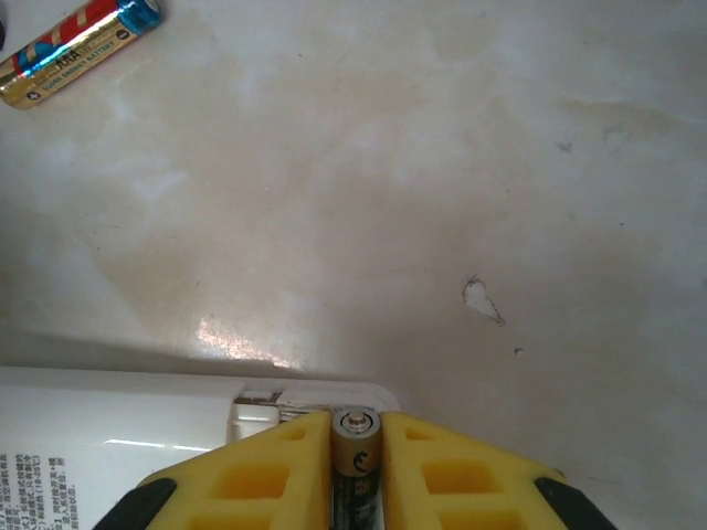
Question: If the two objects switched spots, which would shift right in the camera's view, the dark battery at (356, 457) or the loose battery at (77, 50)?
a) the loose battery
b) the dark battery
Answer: a)

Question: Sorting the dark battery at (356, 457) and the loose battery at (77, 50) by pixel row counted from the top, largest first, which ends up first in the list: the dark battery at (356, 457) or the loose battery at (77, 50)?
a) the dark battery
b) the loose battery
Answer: a)

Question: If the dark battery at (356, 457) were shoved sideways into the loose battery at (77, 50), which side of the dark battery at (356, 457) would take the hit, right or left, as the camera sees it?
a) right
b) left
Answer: b)

